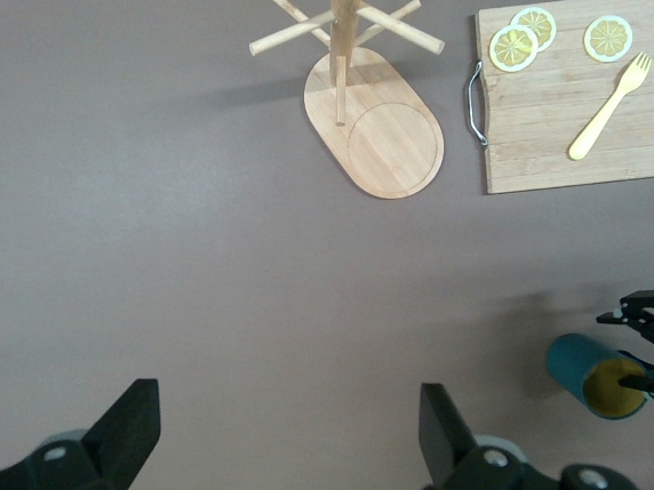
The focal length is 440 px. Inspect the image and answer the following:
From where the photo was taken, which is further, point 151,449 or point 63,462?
point 151,449

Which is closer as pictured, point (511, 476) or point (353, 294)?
point (511, 476)

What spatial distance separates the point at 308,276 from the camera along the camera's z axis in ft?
2.045

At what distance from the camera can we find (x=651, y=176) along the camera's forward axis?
0.596 meters

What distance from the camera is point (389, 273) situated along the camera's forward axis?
623mm

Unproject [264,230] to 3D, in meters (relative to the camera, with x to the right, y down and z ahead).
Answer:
(-0.087, -0.021, 0.617)

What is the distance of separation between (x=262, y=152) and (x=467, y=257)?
319 millimetres

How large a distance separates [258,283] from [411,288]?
0.214 meters

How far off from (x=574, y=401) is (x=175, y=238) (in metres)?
0.616

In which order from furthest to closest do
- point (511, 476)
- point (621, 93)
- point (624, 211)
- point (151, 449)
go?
point (624, 211) → point (621, 93) → point (151, 449) → point (511, 476)

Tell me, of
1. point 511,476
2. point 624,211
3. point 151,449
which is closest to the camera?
point 511,476

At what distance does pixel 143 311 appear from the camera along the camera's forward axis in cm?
62.7

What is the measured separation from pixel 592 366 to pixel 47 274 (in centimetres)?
73.4

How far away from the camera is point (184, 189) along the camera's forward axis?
0.611 m

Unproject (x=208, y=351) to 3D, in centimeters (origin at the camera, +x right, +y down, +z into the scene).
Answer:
(-17.0, 15.2, 63.3)

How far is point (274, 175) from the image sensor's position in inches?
24.01

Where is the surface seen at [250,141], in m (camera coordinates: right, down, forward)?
(-0.105, -0.143, 0.605)

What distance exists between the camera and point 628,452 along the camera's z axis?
25.55 inches

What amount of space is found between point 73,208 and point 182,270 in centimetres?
17.6

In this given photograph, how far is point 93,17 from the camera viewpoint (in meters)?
0.589

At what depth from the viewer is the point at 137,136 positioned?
60.4cm

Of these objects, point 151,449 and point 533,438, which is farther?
point 533,438

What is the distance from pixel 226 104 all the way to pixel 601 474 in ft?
1.943
